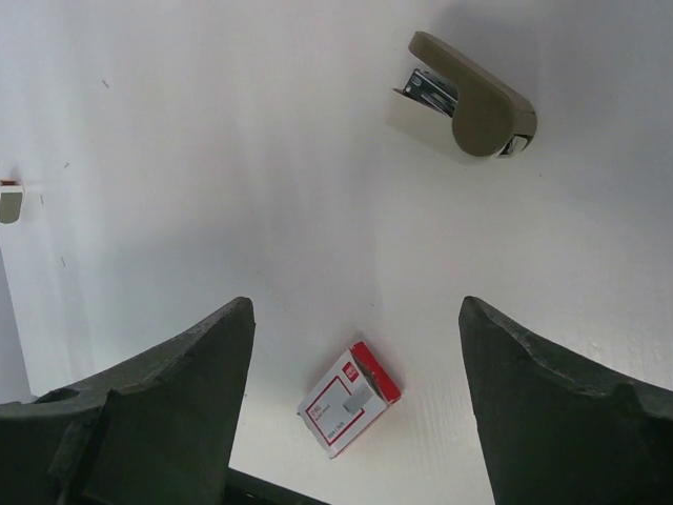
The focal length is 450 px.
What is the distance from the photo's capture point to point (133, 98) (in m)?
0.395

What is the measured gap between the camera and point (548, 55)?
174 mm

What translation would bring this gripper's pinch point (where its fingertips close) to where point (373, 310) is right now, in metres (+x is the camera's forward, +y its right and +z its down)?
(0.104, 0.015, 0.015)

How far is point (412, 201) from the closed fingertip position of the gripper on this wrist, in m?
0.094

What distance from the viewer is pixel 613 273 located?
0.559 ft

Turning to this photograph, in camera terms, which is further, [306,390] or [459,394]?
[306,390]

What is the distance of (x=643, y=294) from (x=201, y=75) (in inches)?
11.90

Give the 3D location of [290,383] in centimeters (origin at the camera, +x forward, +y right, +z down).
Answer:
(31.1, -3.1, 8.9)

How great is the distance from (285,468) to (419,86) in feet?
0.910

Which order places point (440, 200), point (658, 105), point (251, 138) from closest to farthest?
point (658, 105) < point (440, 200) < point (251, 138)

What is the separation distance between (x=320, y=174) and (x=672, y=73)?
17.2cm

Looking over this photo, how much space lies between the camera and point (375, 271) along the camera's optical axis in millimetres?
248

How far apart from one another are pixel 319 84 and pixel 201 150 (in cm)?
12.5

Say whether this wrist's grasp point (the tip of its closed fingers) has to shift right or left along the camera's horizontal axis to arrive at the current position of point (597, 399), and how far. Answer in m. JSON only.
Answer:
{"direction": "right", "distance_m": 0.034}

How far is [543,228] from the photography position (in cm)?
18.6

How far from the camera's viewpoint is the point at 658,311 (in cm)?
16.2

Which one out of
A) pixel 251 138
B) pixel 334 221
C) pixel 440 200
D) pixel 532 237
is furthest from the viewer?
pixel 251 138

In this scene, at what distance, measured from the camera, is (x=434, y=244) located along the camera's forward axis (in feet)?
0.725

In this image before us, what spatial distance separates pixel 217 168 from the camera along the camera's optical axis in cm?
33.0

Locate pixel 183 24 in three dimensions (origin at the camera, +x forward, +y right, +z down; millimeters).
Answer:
(331, -110, -164)

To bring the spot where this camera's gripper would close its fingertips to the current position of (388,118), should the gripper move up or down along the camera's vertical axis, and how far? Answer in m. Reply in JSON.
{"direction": "up", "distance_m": 0.078}

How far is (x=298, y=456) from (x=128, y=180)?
28.3 centimetres

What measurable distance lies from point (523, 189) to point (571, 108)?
37 mm

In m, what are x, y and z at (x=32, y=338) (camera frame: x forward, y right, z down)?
(0.696, -0.454, 0.128)

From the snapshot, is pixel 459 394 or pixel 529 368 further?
pixel 459 394

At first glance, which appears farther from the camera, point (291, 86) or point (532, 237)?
point (291, 86)

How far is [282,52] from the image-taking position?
27.1cm
